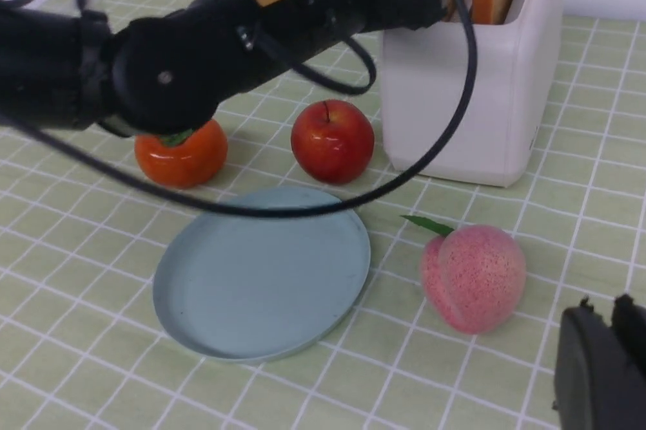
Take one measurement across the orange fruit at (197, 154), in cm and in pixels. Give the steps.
Actual span ≈ 8.7 cm
Edge pixels: (140, 167), (228, 148)
Apparent span = √((228 − 140)² + (167 − 148)²) = 90 px
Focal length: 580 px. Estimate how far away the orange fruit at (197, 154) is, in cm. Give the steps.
Distance = focal length × actual span ÷ apparent span = 580 × 8.7 ÷ 90 = 56.1 cm
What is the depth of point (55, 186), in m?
0.647
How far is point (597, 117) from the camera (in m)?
0.603
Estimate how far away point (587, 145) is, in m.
0.577
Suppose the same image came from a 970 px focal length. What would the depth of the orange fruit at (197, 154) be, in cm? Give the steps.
Distance = focal length × actual span ÷ apparent span = 970 × 8.7 ÷ 90 = 93.8 cm
